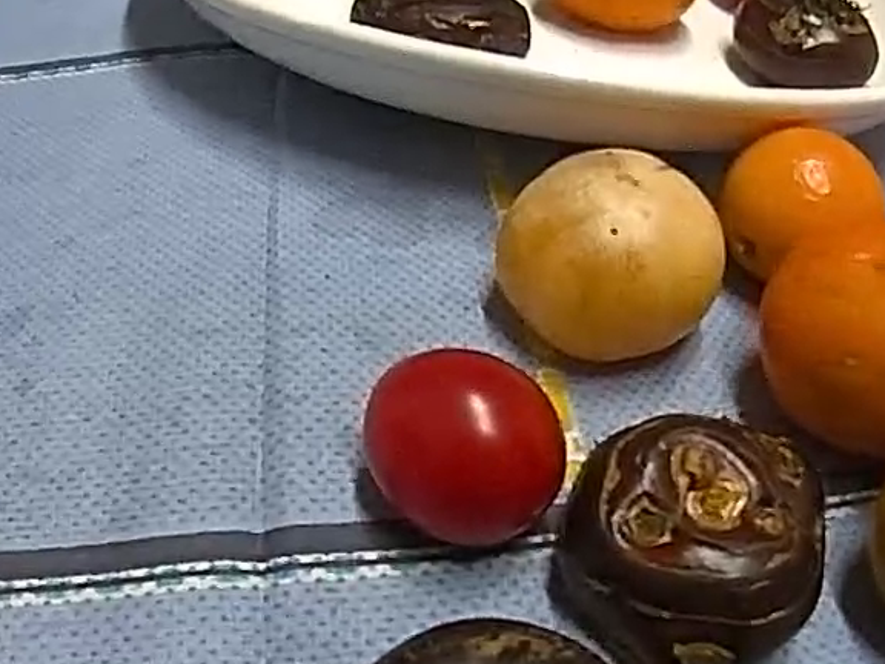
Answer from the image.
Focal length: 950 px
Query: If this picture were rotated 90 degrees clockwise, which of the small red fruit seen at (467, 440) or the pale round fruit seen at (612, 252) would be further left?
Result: the small red fruit
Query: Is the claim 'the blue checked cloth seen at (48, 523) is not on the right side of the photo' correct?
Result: yes
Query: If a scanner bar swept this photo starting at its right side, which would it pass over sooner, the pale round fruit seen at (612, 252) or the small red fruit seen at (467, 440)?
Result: the pale round fruit
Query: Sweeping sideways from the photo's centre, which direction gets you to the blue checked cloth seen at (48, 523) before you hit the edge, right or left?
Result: left
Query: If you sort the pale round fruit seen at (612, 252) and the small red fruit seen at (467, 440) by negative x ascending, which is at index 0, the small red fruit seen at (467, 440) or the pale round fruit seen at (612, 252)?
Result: the pale round fruit
